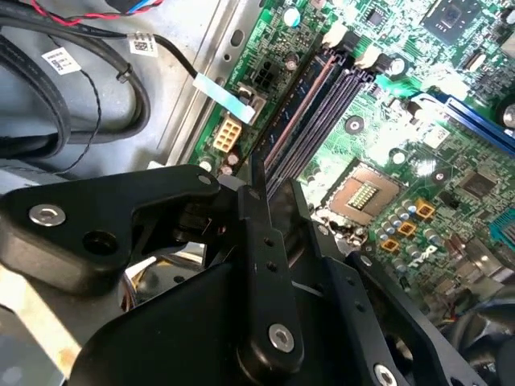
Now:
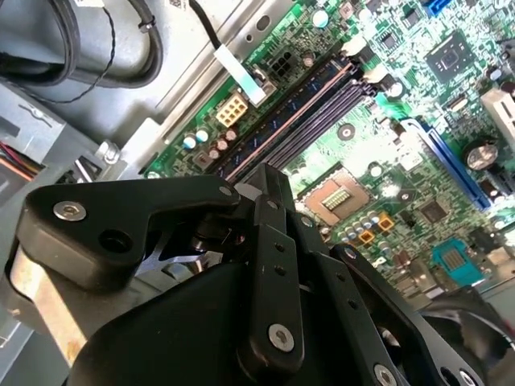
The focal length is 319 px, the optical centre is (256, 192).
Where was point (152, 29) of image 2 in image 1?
[130, 76]
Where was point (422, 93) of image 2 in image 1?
[428, 62]
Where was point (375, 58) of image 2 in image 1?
[364, 40]
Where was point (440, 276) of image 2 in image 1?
[506, 253]
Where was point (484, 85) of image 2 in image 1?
[503, 32]
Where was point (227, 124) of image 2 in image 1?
[226, 149]
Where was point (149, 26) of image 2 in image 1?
[127, 74]
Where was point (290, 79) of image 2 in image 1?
[279, 87]
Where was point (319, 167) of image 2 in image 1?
[335, 168]
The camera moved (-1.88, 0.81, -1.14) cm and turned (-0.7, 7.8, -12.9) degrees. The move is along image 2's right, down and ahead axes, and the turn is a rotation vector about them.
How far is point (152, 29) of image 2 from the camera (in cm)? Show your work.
In image 1: (130, 76)
Lens distortion: small
Corrected for the turn = (130, 76) rotated by (0.7, -7.8, 12.9) degrees = (109, 32)
Shift in x = 109 − 152 = -43 px
Pixels from centre = 109 − 256 = -147 px
Depth = (focal length × move right − pixels from centre × move ahead) / shift = (319 × (-1.88) − (-147) × (-1.14)) / (-43) = (-599.72 − 167.58) / (-43) = -767.3 / (-43) = 17.8 cm
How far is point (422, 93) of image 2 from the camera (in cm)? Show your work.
In image 1: (428, 62)
Lens distortion: small
Corrected for the turn = (428, 62) rotated by (0.7, -7.8, 12.9) degrees = (399, 101)
Shift in x = 399 − 422 = -23 px
Pixels from centre = 399 − 256 = 143 px
Depth = (focal length × move right − pixels from centre × move ahead) / shift = (319 × (-1.88) − 143 × (-1.14)) / (-23) = (-599.72 − (-163.02)) / (-23) = -436.7 / (-23) = 19.0 cm
